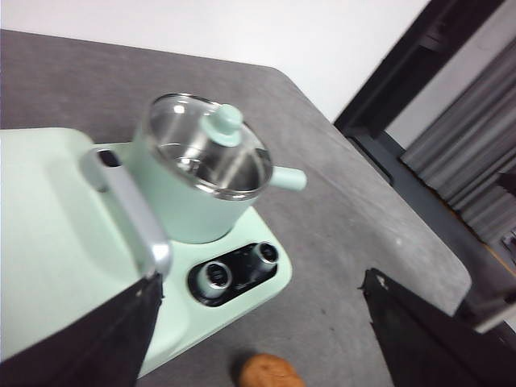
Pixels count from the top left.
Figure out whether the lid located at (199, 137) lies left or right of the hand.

left

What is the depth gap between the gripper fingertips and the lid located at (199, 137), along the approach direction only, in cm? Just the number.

29.3

